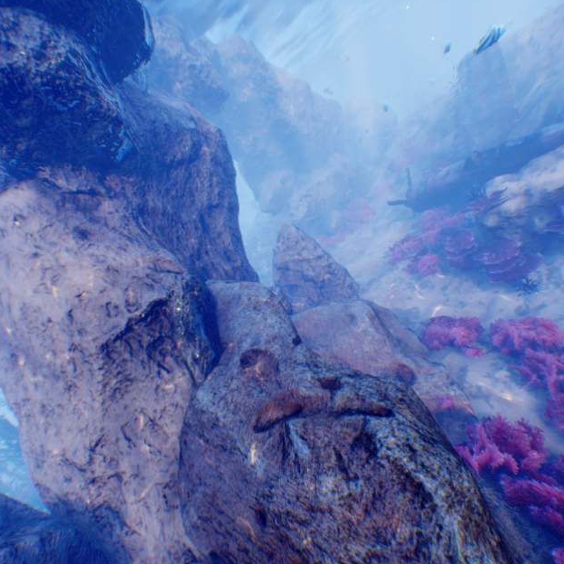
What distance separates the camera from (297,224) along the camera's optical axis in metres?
19.7

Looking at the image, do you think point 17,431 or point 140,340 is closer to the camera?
point 140,340

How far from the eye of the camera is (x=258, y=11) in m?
16.6

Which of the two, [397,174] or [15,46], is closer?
[15,46]

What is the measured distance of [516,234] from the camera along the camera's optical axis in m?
8.79

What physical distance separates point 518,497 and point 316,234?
58.2ft

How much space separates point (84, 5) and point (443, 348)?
1032 cm

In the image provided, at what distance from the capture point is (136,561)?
4.60 m

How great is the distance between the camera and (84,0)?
460 cm

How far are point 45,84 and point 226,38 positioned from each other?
16319 mm

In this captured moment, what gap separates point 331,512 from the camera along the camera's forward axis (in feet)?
8.92

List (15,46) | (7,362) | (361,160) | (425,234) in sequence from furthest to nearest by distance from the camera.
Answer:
1. (361,160)
2. (425,234)
3. (7,362)
4. (15,46)

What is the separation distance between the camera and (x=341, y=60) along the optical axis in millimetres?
48583

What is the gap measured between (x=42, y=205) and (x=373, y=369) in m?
7.57

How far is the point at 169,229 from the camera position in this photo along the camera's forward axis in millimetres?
7182

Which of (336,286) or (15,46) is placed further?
(336,286)

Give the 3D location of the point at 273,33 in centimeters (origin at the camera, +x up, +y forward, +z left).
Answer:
(1764, 2068, 61)

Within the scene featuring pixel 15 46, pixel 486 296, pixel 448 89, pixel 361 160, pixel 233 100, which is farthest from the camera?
pixel 448 89

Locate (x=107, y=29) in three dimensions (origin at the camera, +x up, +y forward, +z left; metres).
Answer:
(4.47, 5.16, 3.10)

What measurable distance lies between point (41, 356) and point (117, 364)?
1388mm

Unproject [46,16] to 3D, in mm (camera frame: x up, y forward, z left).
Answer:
(4120, 4541, 3658)

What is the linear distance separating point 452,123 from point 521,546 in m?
19.9

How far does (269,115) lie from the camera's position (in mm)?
18636
